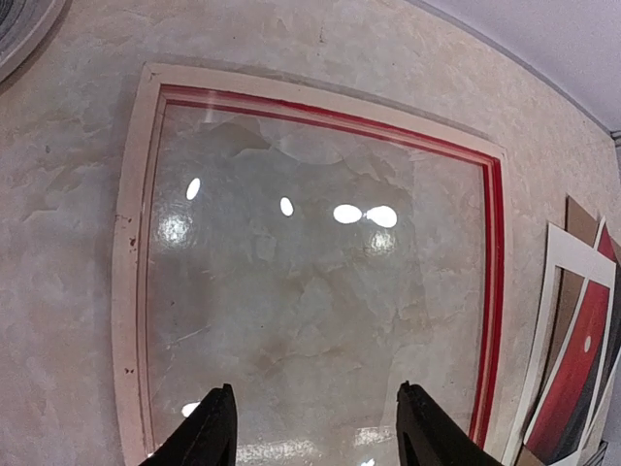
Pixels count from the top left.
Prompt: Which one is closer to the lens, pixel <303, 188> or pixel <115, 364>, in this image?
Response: pixel <115, 364>

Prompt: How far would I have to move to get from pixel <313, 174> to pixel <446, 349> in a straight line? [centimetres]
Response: 19.4 centimetres

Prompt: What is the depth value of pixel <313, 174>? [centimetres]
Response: 24.3 centimetres

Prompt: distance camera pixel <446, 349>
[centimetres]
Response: 28.2 centimetres

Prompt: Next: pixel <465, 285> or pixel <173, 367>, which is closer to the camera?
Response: pixel <173, 367>

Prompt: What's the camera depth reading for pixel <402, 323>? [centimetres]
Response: 26.4 centimetres

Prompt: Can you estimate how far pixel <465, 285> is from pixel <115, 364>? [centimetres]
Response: 29.0 centimetres

